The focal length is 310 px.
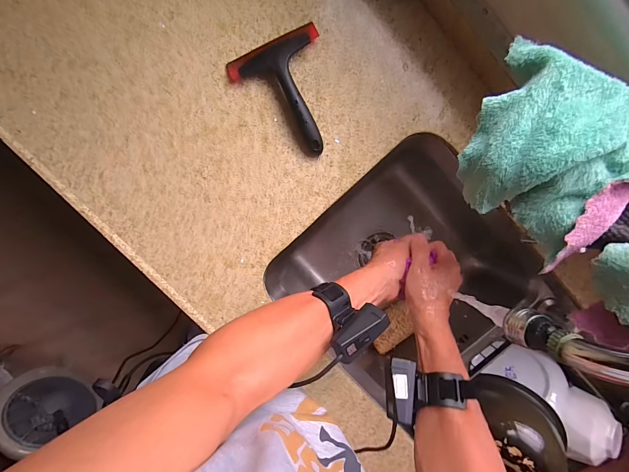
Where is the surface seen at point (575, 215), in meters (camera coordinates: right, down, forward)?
(0.221, -0.018, 0.265)

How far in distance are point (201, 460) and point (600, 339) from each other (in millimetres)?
317

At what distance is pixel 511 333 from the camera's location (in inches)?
10.67

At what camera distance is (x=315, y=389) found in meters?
0.546

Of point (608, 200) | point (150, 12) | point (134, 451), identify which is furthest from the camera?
point (150, 12)

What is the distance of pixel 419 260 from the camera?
0.431m

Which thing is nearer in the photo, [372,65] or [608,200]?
[608,200]

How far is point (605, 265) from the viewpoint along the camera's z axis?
24.2 cm

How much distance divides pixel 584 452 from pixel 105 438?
2.351 ft

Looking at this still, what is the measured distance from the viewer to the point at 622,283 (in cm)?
23.3

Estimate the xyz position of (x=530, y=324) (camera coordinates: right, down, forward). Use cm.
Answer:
(17.9, 7.3, 26.0)

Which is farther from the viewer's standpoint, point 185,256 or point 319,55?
point 185,256

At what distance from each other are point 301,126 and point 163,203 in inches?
9.70

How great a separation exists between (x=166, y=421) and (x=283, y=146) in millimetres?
380

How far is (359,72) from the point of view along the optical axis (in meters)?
0.460

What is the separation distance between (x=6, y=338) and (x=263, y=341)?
1.680 meters

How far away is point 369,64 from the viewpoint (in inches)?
18.03

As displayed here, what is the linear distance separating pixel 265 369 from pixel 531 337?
0.778ft

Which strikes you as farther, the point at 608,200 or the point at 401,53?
the point at 401,53

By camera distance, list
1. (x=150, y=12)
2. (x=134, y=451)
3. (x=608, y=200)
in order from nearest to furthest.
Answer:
(x=134, y=451)
(x=608, y=200)
(x=150, y=12)

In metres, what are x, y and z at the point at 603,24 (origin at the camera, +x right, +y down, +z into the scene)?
(0.281, -0.206, 0.304)

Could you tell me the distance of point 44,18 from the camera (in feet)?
1.437

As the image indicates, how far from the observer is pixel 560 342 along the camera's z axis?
0.762ft
